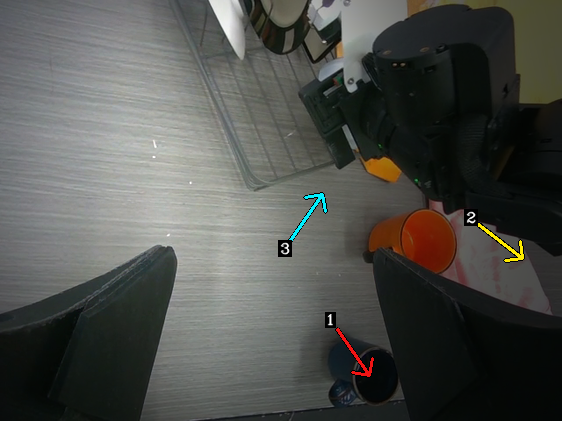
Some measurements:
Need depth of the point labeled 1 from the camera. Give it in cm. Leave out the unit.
42.9
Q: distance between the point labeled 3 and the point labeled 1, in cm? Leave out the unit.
24.8
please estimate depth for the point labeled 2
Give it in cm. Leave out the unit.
55.9
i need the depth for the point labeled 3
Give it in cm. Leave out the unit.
50.2
